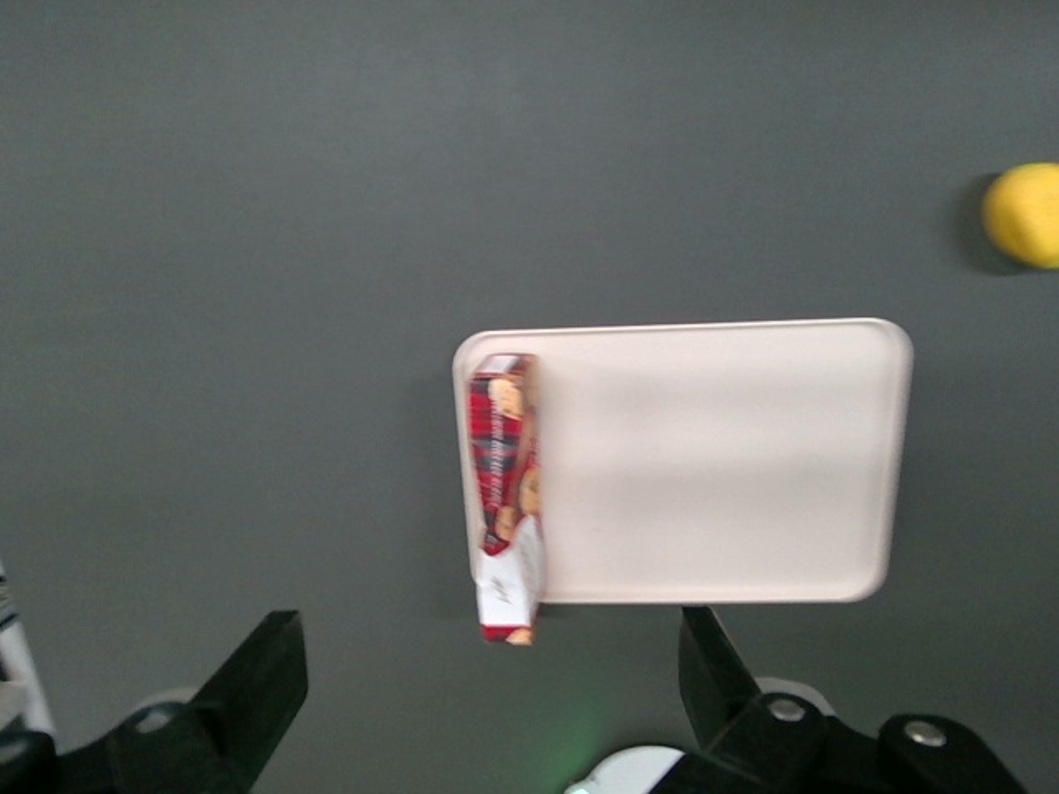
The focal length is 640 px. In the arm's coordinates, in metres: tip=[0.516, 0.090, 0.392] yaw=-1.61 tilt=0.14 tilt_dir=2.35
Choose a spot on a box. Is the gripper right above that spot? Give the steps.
Box: pixel (508, 480)
Going straight down, the gripper lands at: (561, 343)
Gap right in the image ≈ -0.036 m
Gap up in the image ≈ -0.094 m
Image right, in the arm's axes = (cos(yaw), sin(yaw)) = (cos(-1.61), sin(-1.61)) = (-0.039, -0.999)
Image up, in the arm's axes = (-sin(yaw), cos(yaw)) = (0.999, -0.039)
Move = gap right × image right + gap up × image up = -0.036 × (-0.039, -0.999) + (-0.094) × (0.999, -0.039) = (-0.093, 0.040) m
Goal = tip + move = (0.516, 0.090) + (-0.093, 0.040) = (0.423, 0.130) m
Distance to move = √((-0.093)² + 0.040²) = 0.101 m
Lined up (within 0.02 m)? 0.101 ≥ 0.02, so no
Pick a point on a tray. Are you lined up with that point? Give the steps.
Tray: pixel (728, 463)
Going straight down, the gripper lands at: (561, 343)
Gap right in the image ≈ 0.146 m
Gap up in the image ≈ -0.103 m
Image right, in the arm's axes = (cos(yaw), sin(yaw)) = (cos(-1.61), sin(-1.61)) = (-0.039, -0.999)
Image up, in the arm's axes = (-sin(yaw), cos(yaw)) = (0.999, -0.039)
Move = gap right × image right + gap up × image up = 0.146 × (-0.039, -0.999) + (-0.103) × (0.999, -0.039) = (-0.109, -0.142) m
Goal = tip + move = (0.516, 0.090) + (-0.109, -0.142) = (0.407, -0.052) m
Distance to move = √((-0.109)² + (-0.142)²) = 0.179 m
Lined up (within 0.02 m)? 0.179 ≥ 0.02, so no
